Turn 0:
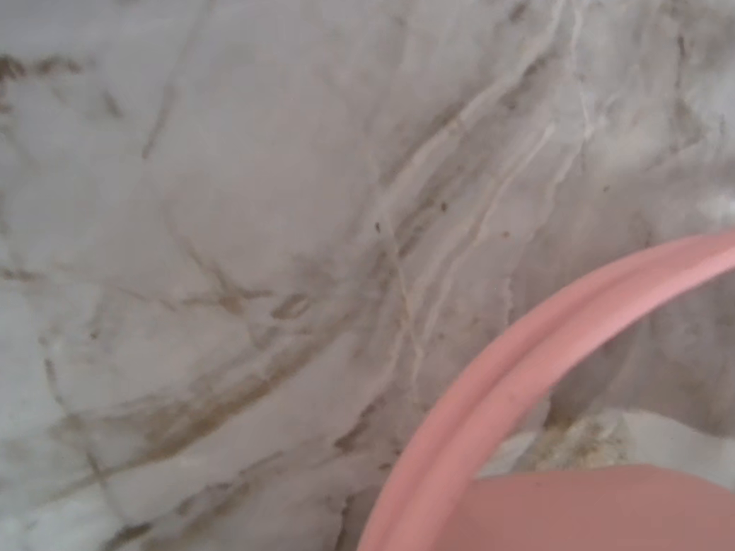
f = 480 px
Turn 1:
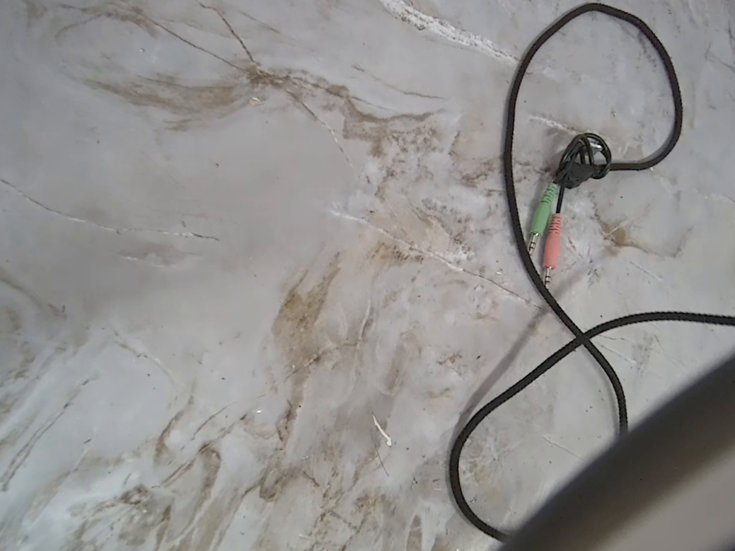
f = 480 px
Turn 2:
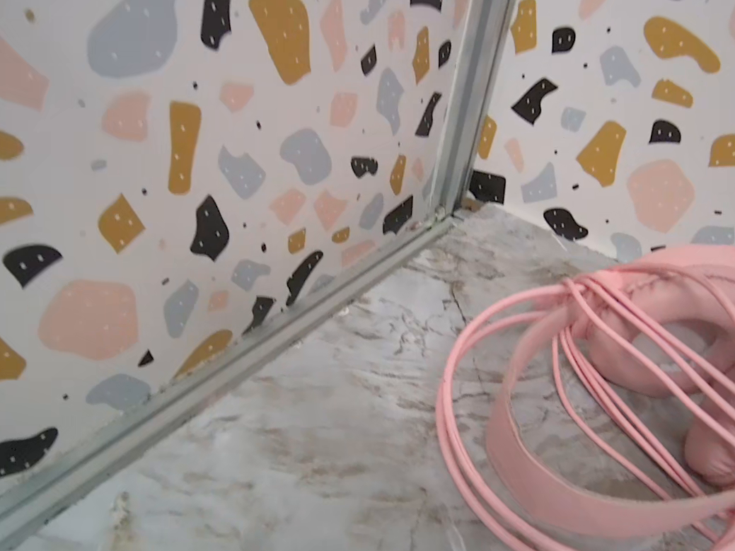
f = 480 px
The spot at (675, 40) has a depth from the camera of 429 mm.
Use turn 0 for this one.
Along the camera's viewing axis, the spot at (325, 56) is 94 mm out.
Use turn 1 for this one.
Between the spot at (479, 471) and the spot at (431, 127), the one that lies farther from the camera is the spot at (431, 127).
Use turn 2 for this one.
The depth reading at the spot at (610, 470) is 277 mm.
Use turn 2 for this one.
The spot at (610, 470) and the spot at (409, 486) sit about 125 mm from each other.
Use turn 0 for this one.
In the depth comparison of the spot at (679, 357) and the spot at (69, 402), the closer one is the spot at (69, 402).
